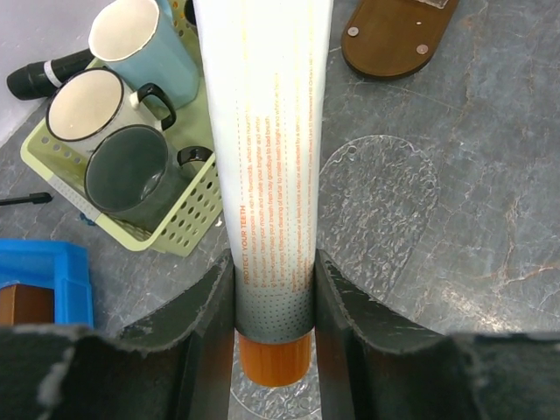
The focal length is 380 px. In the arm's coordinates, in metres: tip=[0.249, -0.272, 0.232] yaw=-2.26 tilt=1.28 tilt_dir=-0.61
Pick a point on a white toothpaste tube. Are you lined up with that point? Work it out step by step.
White toothpaste tube: pixel (270, 175)
Spot straight below the gripper: (276, 258)
Gap right in the picture ≈ 0.011 m
Gap up in the picture ≈ 0.014 m
Picture right, in the arm's axes = (cos(yaw), sin(yaw)) = (cos(-2.26), sin(-2.26)) = (-0.636, -0.772)
Picture up, in the arm's axes = (-sin(yaw), cos(yaw)) = (0.772, -0.636)
Move = gap right · picture right + gap up · picture up = 0.011 · (-0.636, -0.772) + 0.014 · (0.772, -0.636) = (0.004, -0.017) m
New position = tip + move = (0.249, -0.272) + (0.004, -0.017) = (0.253, -0.289) m
Length of the move = √(0.004² + (-0.017)²) = 0.017 m
Lined up (within 0.02 m)? 0.017 < 0.02, so yes
